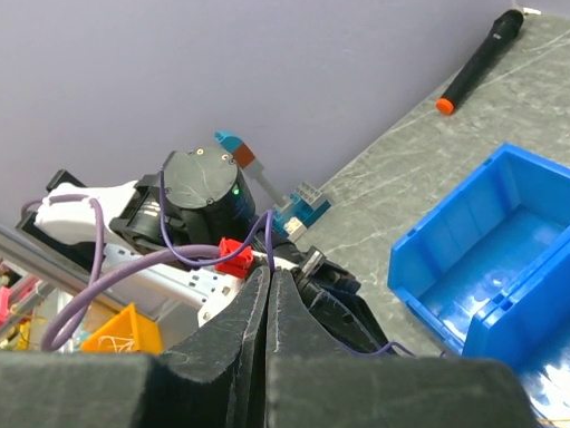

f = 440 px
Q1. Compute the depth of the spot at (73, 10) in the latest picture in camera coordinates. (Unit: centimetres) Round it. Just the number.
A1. 60

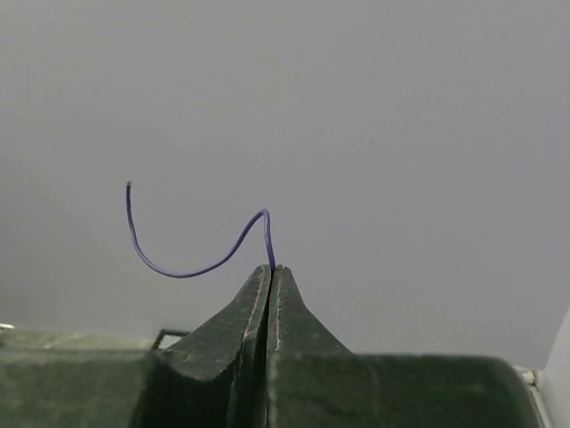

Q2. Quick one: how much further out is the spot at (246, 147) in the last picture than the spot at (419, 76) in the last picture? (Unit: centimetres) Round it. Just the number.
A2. 10

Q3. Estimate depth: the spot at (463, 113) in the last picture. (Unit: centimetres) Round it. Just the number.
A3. 60

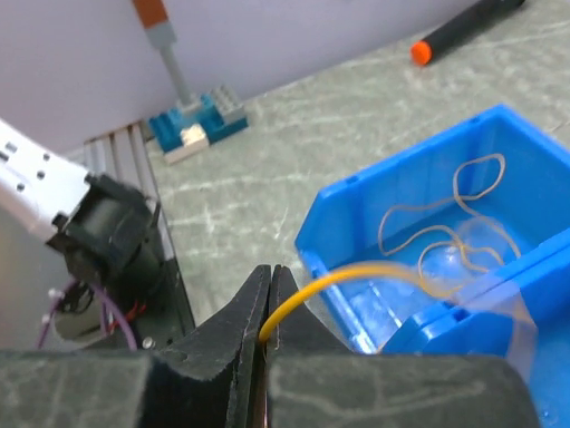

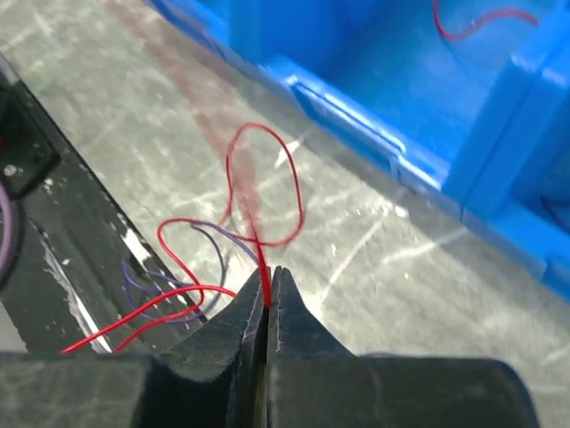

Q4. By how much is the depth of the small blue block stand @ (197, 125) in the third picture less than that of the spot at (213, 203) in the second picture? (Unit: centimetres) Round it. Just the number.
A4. 12

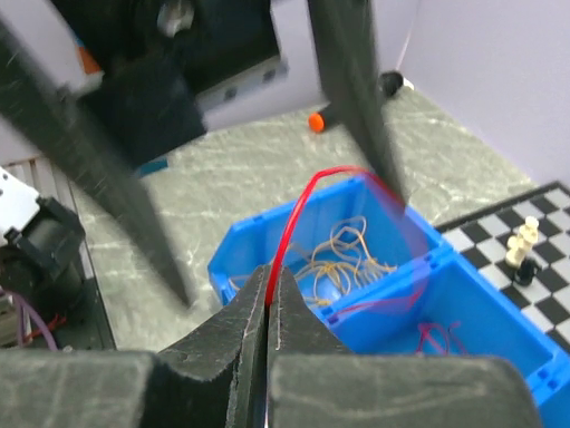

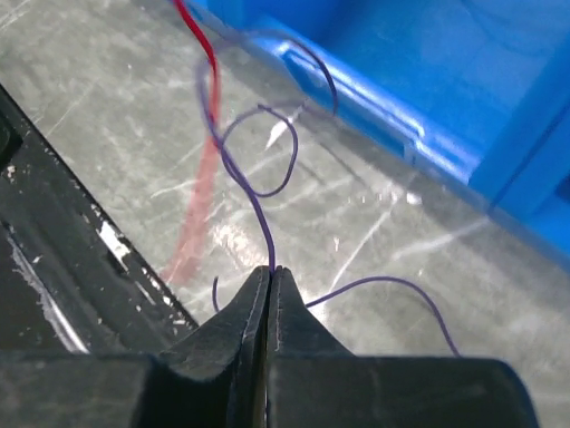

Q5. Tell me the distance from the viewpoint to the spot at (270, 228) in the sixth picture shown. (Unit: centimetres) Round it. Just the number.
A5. 25

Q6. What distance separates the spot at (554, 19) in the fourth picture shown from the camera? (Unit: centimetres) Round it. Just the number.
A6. 15

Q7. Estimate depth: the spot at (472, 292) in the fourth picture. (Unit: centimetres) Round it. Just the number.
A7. 23

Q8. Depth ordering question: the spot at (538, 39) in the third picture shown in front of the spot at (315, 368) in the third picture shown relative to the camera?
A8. No.

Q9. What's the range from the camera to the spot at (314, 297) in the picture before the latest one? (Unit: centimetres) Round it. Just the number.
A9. 56

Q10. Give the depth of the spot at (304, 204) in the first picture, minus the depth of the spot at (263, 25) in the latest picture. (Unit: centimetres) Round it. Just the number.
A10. 62

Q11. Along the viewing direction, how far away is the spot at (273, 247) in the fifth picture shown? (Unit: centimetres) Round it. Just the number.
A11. 54

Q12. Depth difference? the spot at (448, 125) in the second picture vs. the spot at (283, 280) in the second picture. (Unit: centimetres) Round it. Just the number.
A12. 49

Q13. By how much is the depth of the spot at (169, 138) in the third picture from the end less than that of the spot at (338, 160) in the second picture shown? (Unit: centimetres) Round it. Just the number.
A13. 33

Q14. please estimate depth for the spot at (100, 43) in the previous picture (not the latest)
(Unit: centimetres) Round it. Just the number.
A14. 17

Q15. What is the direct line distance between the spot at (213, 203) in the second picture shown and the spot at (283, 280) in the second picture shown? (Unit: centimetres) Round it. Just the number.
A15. 63

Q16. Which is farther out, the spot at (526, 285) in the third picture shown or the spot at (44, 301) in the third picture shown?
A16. spot at (44, 301) in the third picture shown

